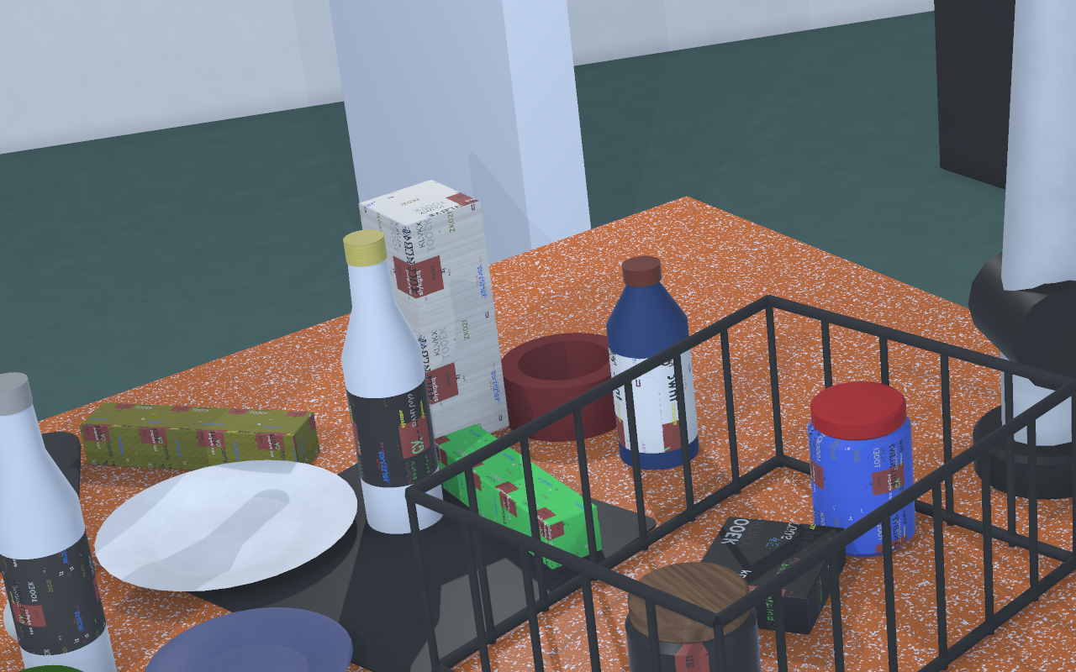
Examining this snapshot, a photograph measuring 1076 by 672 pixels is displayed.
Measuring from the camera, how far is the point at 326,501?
1697 millimetres

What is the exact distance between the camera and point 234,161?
179.21 inches

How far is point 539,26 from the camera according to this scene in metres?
3.25

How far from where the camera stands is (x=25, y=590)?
4.794ft

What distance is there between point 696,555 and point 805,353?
1.126 ft

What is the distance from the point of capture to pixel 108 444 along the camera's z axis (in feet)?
5.95

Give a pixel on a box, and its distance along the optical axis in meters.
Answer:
(445,299), 1.733 meters

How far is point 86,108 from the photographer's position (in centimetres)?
476.3

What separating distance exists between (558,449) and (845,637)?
368 millimetres

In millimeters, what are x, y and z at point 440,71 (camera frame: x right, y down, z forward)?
(-152, -414, 3434)

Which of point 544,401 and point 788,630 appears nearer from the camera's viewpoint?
point 788,630

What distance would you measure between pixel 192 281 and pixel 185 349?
0.30 metres

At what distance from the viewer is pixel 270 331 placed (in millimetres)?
3719

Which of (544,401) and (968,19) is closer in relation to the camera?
(544,401)

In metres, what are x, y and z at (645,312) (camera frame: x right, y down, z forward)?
(0.082, -0.018, 1.668)

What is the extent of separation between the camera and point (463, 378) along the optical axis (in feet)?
5.79

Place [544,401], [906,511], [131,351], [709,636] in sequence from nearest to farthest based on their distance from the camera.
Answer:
[709,636] → [906,511] → [544,401] → [131,351]

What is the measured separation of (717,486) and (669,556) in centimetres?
10.7
